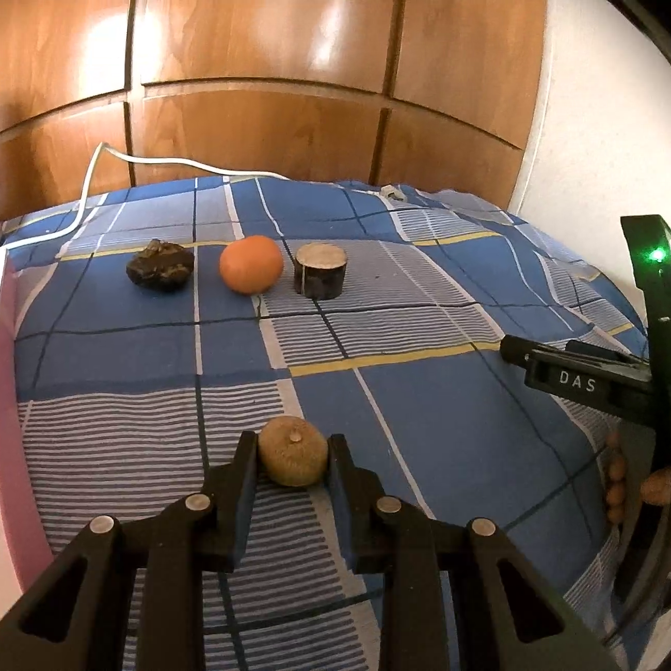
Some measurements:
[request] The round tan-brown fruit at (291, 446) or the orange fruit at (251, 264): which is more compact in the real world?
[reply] the round tan-brown fruit
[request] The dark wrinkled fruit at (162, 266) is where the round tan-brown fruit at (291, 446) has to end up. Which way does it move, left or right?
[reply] left
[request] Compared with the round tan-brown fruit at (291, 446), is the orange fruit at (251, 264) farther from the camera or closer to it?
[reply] farther
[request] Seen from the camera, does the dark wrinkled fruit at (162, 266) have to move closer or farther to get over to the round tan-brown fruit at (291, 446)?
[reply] closer
